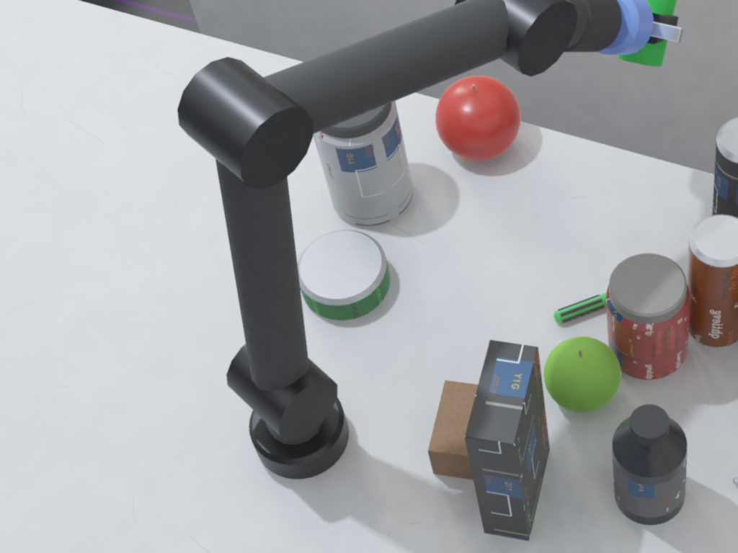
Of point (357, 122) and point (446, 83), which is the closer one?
point (357, 122)

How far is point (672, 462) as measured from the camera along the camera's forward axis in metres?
1.20

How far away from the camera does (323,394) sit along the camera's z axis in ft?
4.18

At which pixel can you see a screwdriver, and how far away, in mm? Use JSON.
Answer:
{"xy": [580, 309], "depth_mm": 1386}

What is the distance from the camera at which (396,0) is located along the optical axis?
2.05m

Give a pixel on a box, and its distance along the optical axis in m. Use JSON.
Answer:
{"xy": [508, 439], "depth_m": 1.145}

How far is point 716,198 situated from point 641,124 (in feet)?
2.20

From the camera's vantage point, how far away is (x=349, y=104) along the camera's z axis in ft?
3.54

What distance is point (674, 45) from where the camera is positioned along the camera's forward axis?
73.84 inches

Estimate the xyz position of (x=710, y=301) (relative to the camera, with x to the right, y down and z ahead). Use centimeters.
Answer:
(28.7, 2.1, 129.6)

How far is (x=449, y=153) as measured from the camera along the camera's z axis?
1526 millimetres

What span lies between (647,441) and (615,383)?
5.14 inches

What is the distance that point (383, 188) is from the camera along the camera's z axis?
4.730ft

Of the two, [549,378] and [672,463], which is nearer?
[672,463]

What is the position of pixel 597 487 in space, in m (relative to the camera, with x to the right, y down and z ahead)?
(0.193, 0.178, 1.299)

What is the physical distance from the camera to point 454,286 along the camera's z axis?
1436 mm

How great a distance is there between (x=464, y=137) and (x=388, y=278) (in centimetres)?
15.5

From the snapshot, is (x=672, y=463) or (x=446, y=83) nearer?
(x=672, y=463)

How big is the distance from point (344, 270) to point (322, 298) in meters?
0.04
